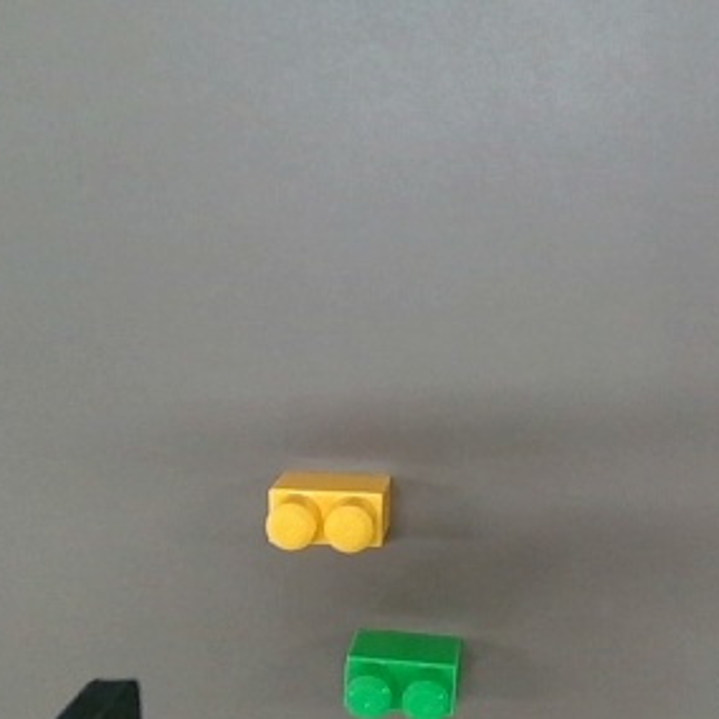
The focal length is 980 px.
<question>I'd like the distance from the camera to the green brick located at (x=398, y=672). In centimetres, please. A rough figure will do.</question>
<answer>54cm</answer>
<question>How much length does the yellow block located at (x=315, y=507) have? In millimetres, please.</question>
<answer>63mm</answer>
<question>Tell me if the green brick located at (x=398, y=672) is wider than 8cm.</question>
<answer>No</answer>
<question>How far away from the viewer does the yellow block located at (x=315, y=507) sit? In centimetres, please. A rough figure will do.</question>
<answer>53cm</answer>
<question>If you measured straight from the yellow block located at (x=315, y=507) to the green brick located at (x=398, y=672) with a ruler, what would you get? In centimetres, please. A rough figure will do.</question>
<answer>10cm</answer>
